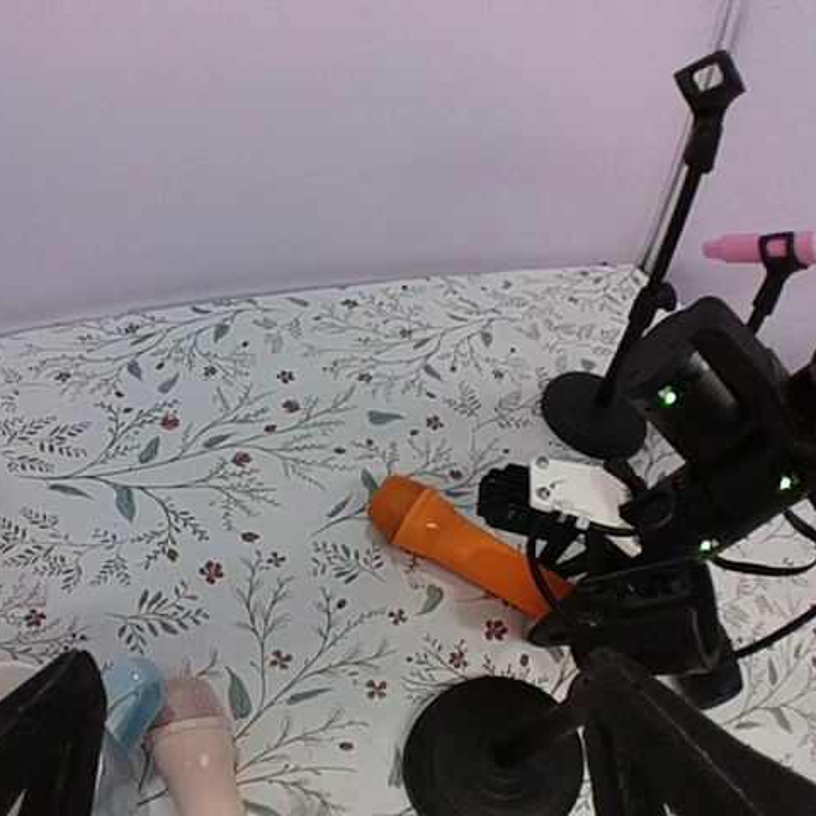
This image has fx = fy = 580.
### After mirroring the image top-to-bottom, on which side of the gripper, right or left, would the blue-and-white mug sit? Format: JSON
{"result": "left"}

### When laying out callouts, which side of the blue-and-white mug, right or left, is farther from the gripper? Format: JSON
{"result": "left"}

